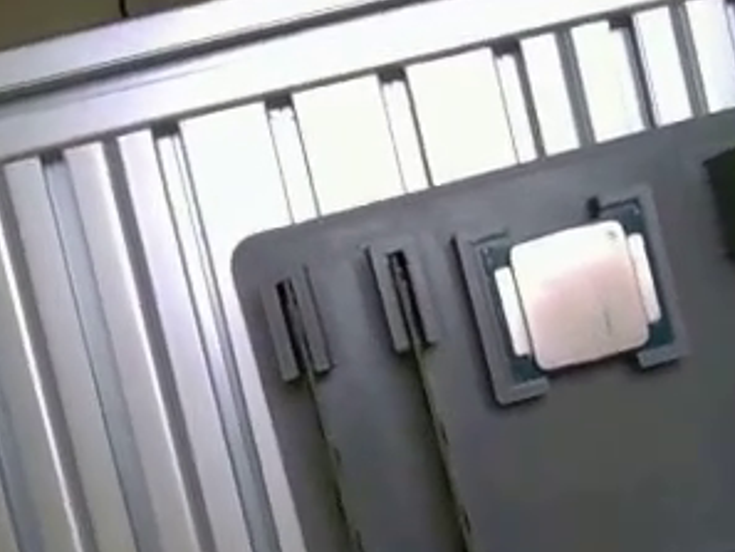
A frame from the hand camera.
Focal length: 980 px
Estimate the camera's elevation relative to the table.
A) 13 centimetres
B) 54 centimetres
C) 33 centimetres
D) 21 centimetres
C
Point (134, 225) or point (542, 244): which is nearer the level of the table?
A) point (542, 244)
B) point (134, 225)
B
